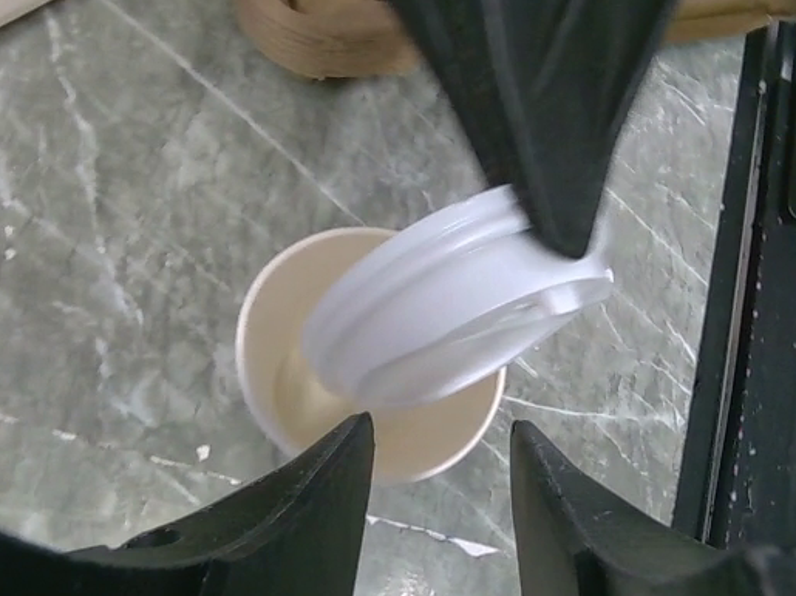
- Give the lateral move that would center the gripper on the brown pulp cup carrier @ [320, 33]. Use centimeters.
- left: 6 cm
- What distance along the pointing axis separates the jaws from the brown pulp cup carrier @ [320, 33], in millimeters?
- 192 mm
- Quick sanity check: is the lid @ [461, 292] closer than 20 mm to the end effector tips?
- nope
